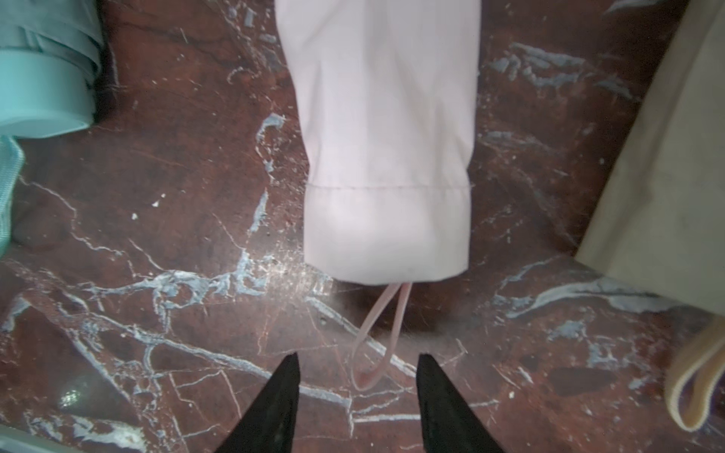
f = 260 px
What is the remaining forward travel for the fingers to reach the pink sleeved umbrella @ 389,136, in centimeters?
1.4 cm
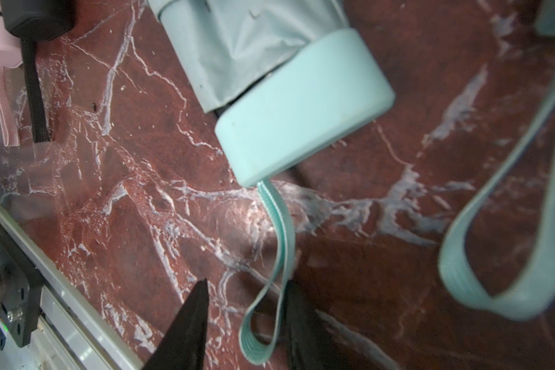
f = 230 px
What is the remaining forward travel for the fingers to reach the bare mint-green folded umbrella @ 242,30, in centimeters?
1.7 cm
